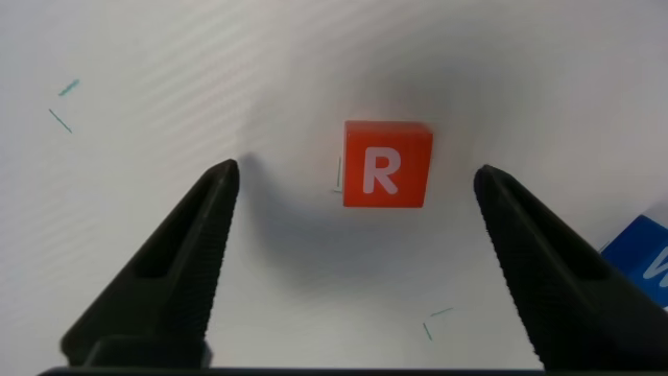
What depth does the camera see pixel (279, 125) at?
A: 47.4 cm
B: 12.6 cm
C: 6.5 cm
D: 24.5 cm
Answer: B: 12.6 cm
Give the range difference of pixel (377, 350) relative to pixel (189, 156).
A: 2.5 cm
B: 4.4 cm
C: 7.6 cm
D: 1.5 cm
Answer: B: 4.4 cm
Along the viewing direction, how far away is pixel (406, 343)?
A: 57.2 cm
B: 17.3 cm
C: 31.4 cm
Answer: B: 17.3 cm
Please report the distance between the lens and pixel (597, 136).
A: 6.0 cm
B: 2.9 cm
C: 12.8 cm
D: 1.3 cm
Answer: C: 12.8 cm
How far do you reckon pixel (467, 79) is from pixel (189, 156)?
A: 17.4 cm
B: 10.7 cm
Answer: B: 10.7 cm
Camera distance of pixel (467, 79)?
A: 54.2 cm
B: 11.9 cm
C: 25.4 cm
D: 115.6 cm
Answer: B: 11.9 cm
